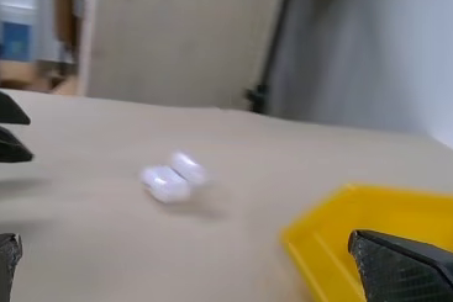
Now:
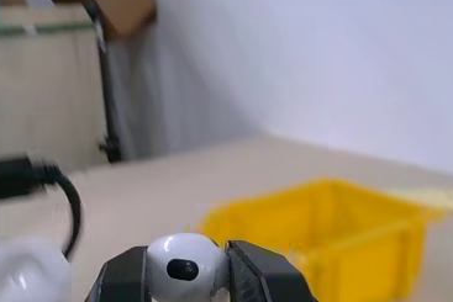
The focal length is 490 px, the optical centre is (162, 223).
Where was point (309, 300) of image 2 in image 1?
on the gripper
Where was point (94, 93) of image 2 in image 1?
[263, 35]
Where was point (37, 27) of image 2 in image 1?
out of view
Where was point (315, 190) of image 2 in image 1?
out of view
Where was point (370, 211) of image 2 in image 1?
out of view
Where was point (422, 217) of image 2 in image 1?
out of view
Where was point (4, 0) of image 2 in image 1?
out of view
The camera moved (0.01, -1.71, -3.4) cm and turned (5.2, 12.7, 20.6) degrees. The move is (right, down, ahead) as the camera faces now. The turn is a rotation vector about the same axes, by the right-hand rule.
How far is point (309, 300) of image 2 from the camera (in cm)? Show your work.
Match in image 1: it moves with the camera, so can't triangulate
Depth ≈ 7.3 cm
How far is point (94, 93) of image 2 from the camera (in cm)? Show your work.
Match in image 1: (263, 35)
Lens distortion: small
Without the rotation = (263, 35) rotated by (-5.2, -12.7, -20.6) degrees = (92, 81)
Disparity in y = 81 - 93 = -12 px
Pixels from centre = 81 - 223 = -142 px
Depth = (focal length × move down - pixels from centre × move ahead) / disparity = (490 × (-1.71) - (-142) × (-3.4)) / (-12) = (-837.9 - 482.8) / (-12) = -1320.7 / (-12) = 110.1 cm
